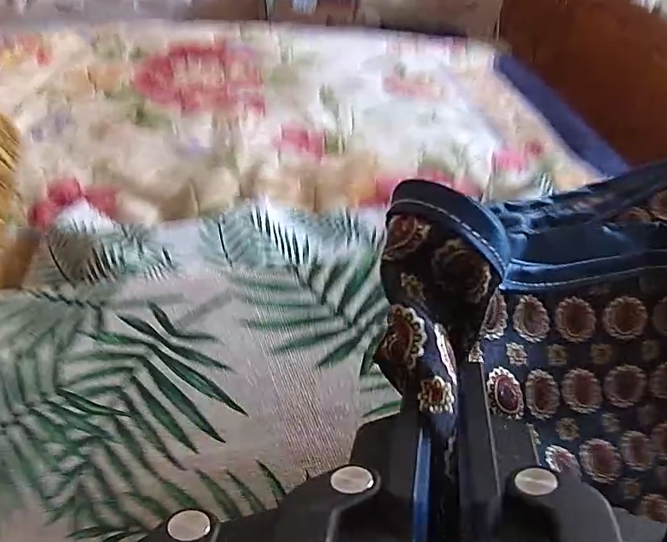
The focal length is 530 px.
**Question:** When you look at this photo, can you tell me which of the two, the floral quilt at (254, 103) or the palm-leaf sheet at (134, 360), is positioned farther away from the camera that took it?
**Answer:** the floral quilt

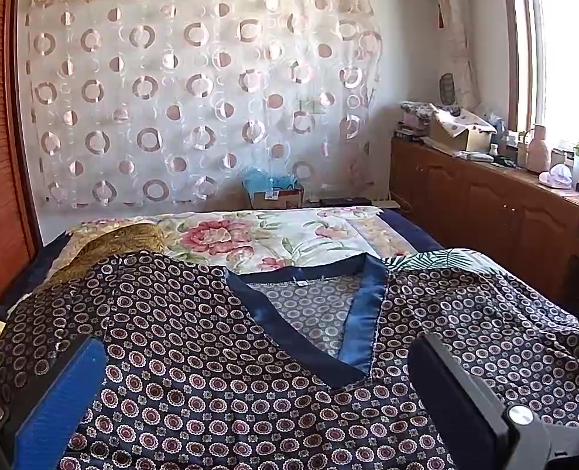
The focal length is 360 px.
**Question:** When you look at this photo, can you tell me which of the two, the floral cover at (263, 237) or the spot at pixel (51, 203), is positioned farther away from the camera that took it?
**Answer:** the spot at pixel (51, 203)

